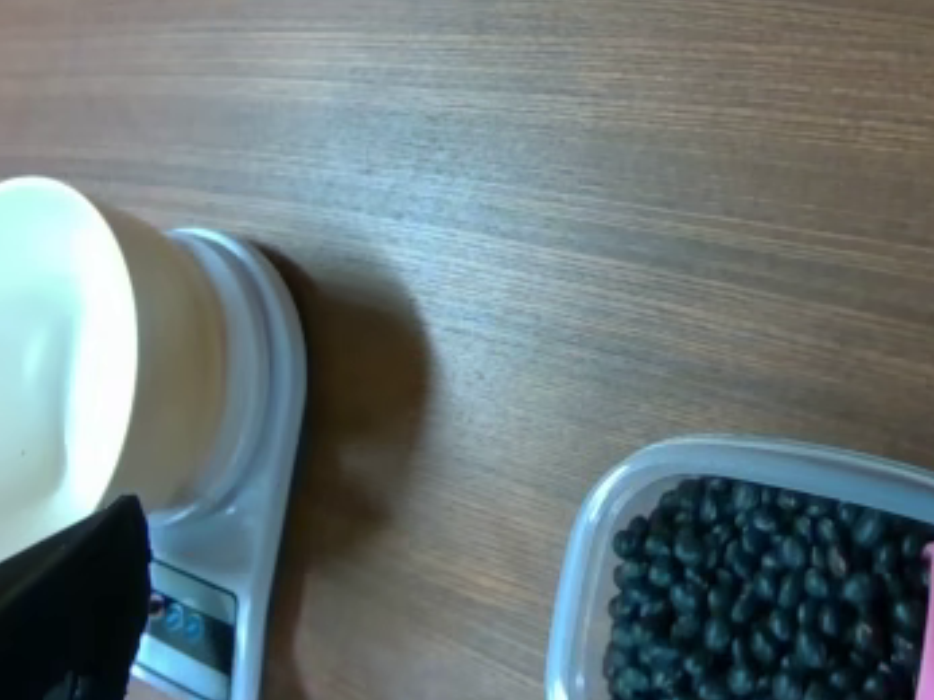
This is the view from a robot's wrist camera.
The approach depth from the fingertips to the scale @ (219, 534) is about 23.4 cm.
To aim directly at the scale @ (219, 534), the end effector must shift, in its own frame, down.
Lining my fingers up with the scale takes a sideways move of 16.4 cm to the left.
